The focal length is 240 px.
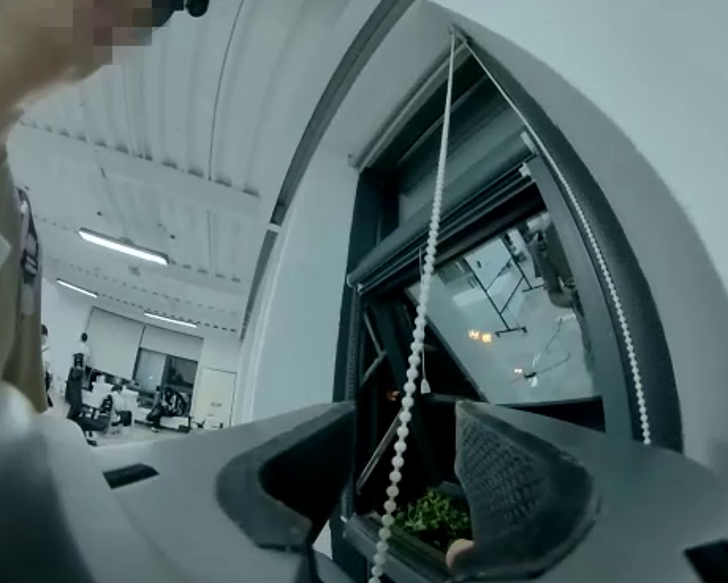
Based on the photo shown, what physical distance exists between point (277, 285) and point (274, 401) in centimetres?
35.5

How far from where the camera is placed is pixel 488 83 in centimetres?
66.9

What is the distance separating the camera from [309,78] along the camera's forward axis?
916 mm

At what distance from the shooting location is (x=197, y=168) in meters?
1.627

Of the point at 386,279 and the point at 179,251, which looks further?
the point at 179,251

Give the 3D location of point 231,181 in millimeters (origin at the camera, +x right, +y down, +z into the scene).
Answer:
(-1093, -876, 1762)

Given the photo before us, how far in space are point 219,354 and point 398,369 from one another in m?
5.909

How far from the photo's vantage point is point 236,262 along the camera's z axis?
289.9cm

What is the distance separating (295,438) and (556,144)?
45.8 cm

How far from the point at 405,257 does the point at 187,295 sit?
4912mm

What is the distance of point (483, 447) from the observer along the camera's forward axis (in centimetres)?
6.9

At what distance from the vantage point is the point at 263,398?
25.20 inches

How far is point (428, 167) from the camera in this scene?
1087 millimetres

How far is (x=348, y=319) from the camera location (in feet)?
2.806

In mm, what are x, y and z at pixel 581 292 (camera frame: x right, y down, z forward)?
(281, 2, 235)

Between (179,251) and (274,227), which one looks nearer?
(274,227)

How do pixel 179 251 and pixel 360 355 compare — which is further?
pixel 179 251
